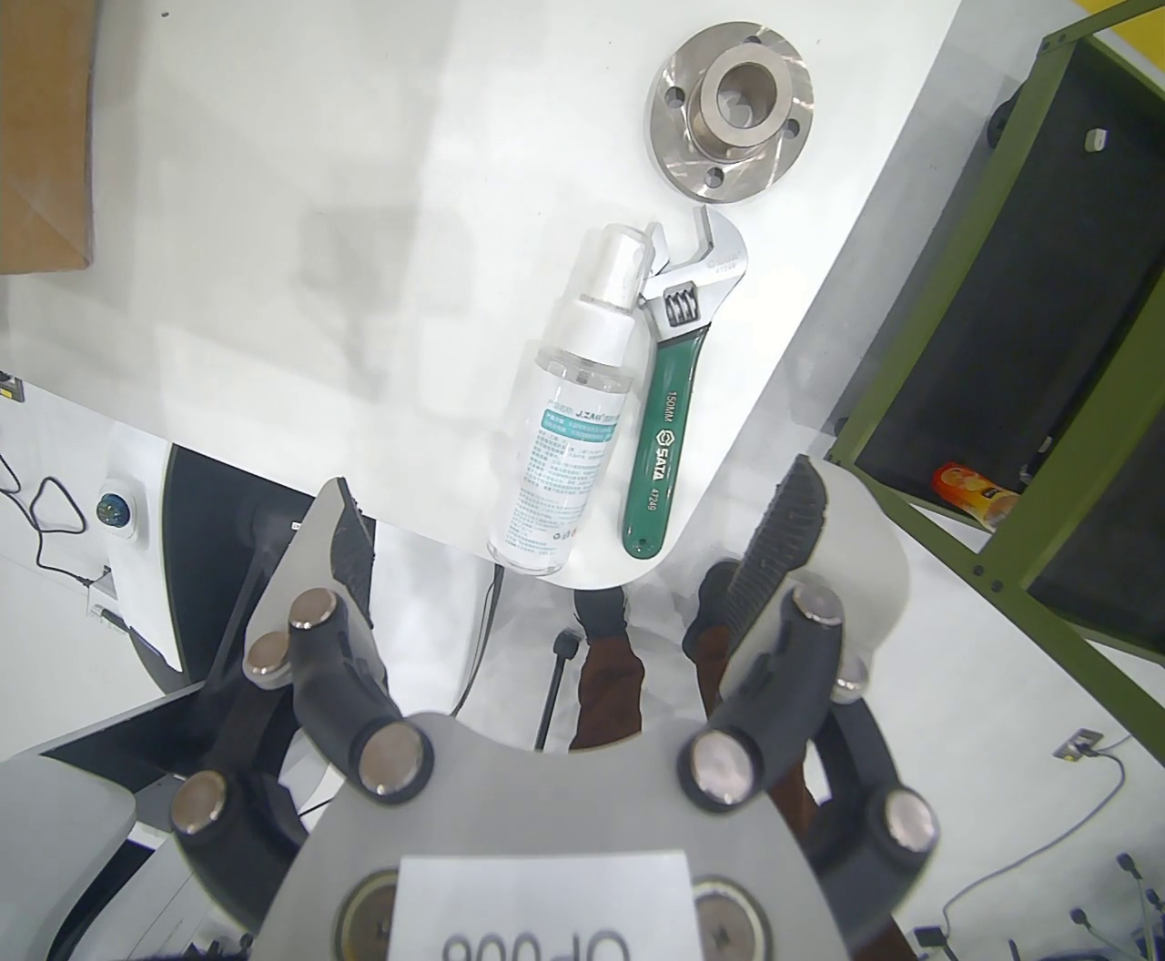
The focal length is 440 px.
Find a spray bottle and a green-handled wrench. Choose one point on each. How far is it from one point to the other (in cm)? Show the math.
Spray bottle: pixel (571, 418), depth ≈ 16.3 cm
Green-handled wrench: pixel (676, 384), depth ≈ 18.3 cm
Gap in the image plane ≈ 4.8 cm
Depth gap = 18.3 - 16.3 = 2.0 cm
Distance = √(gap in the image plane² + depth gap²) = √(4.8² + 2.0²) = 5.2 cm
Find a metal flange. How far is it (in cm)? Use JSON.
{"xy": [729, 107], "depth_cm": 14.4}
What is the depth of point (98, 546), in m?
1.025
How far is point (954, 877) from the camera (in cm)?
138.6
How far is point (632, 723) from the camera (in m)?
0.756
